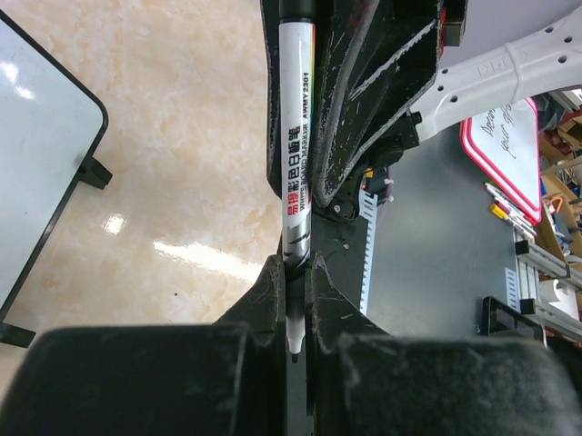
If the camera pans steadily, which direction, right or left, keeps the whiteboard at (51, 123) in view the longest? Format: JSON
=> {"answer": "left"}
In photo terms, if a rope tied to the whiteboard at (51, 123) is pulled leftwards, does the whiteboard at (51, 123) move away from the centre or toward the centre? Format: JSON
=> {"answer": "away from the centre"}
